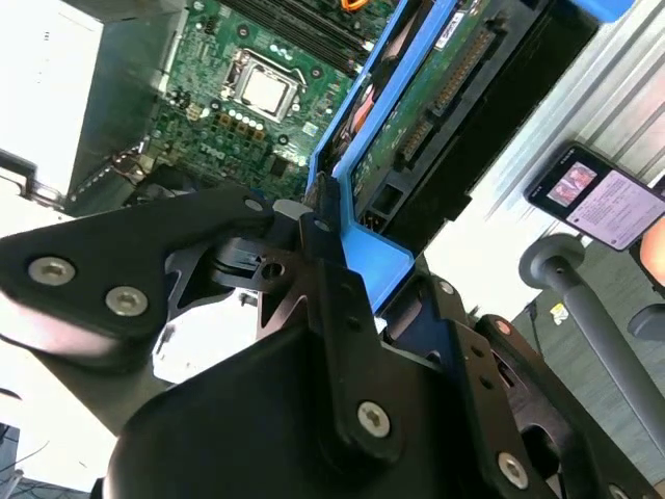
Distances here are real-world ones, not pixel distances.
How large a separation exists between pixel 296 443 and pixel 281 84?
1.252 ft

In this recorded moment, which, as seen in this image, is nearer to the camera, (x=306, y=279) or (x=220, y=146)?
(x=306, y=279)

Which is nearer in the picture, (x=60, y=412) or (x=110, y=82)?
(x=60, y=412)

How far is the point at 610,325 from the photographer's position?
1.476 ft

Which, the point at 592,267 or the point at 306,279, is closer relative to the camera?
the point at 306,279

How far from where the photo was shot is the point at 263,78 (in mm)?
390

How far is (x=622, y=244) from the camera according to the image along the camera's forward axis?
1.643ft

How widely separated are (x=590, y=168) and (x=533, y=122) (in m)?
0.084

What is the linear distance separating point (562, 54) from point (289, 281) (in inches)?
3.67

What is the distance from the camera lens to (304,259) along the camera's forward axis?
101 millimetres

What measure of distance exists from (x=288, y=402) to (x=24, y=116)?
311 millimetres

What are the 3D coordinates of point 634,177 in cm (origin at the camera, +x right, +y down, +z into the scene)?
(34.5, -7.9, 46.3)

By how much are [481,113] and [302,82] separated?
0.311 metres

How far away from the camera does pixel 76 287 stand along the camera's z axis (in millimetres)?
65

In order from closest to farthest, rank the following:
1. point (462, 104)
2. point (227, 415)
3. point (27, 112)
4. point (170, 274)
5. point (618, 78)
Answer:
point (227, 415) < point (170, 274) < point (462, 104) < point (27, 112) < point (618, 78)

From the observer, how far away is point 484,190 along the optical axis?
1.554ft

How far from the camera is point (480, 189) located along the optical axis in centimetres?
47.3

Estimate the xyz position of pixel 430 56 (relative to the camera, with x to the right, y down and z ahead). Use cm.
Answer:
(3.2, -6.1, 13.2)

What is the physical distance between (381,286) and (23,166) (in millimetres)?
297

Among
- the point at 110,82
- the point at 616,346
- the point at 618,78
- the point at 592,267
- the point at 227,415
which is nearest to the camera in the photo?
the point at 227,415

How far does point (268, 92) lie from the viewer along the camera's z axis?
0.396m

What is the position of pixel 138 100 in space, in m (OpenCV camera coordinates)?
(-0.175, -0.133, 0.371)

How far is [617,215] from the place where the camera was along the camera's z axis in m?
0.477
